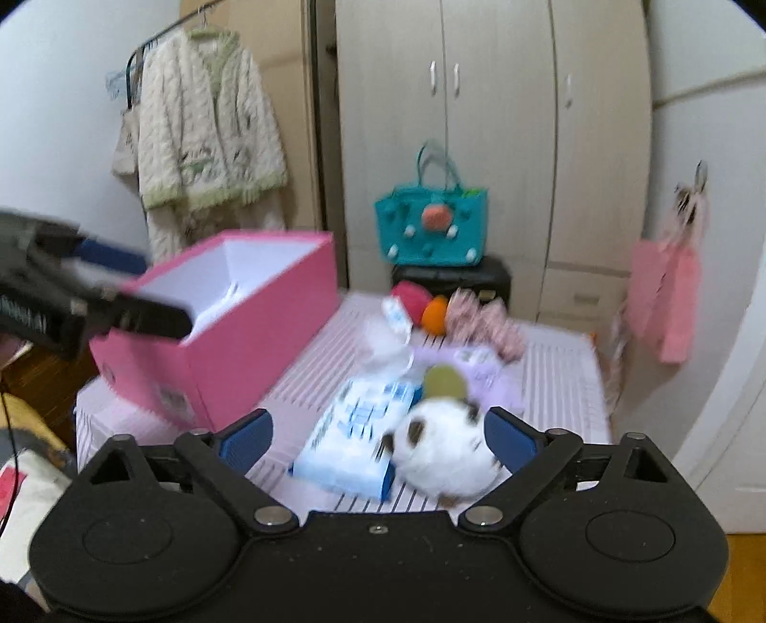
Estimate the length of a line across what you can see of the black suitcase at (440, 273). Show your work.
Physical size ~ 33.5 cm
Edge pixels: (393, 267), (510, 283)
Apparent size = sqrt((510 - 393)**2 + (283 - 267)**2) = 118 px
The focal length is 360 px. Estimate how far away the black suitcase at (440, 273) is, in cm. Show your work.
Distance from the camera = focal length * physical size / apparent size = 360 * 33.5 / 118 = 102.2 cm
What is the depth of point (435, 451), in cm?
21.2
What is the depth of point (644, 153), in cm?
77.1
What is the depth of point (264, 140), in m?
1.048
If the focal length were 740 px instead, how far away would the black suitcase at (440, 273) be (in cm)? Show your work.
Distance from the camera = focal length * physical size / apparent size = 740 * 33.5 / 118 = 210.1 cm
